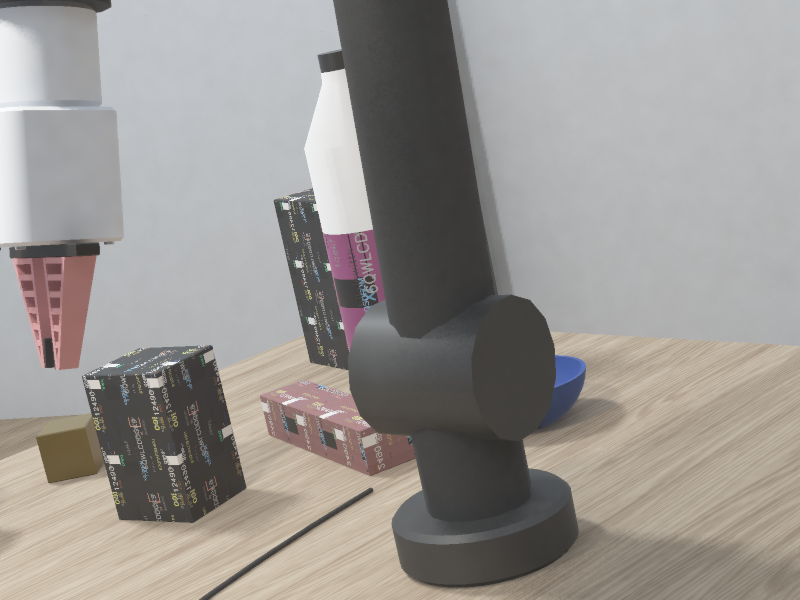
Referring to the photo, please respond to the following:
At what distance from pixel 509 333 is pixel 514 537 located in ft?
0.410

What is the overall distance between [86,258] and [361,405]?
0.996 feet

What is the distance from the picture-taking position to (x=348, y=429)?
120.4 centimetres

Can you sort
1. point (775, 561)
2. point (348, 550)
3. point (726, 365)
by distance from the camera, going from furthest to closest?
1. point (726, 365)
2. point (348, 550)
3. point (775, 561)

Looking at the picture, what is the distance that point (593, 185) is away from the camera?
13.706 feet

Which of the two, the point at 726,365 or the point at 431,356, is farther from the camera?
the point at 726,365

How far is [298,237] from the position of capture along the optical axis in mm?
1519

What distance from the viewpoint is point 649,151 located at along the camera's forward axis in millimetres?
4083

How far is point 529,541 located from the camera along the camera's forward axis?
0.946m

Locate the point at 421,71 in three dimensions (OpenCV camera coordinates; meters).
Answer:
(0.013, -0.135, 0.911)

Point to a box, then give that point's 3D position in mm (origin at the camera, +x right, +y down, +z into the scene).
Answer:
(332, 428), at (-54, 103, 1230)

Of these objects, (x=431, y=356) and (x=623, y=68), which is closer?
(x=431, y=356)

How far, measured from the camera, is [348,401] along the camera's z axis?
1271mm

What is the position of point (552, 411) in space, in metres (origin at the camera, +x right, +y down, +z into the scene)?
(0.119, 0.087, 1.199)

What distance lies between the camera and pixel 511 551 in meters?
0.943

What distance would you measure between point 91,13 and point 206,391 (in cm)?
51.0

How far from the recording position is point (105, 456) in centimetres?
120.3

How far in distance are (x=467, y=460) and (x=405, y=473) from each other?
23.5 cm
